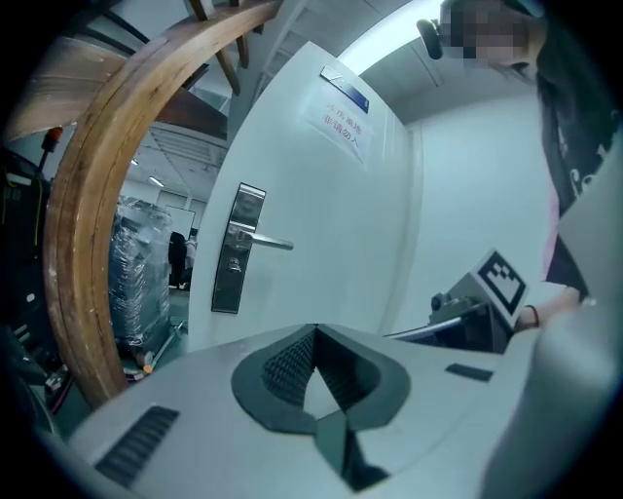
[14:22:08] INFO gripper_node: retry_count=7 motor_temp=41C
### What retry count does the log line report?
7

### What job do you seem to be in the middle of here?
Possibly opening or closing a door

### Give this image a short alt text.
Gripper facing a pale door indoors

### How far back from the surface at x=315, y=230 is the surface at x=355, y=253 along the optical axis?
Approximately 10.3 centimetres

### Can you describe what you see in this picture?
A fisheye view over a gripper shows a pale door with a lever handle and a paper sign, a curved wooden piece on the left, and a person with a blurred face on the right.

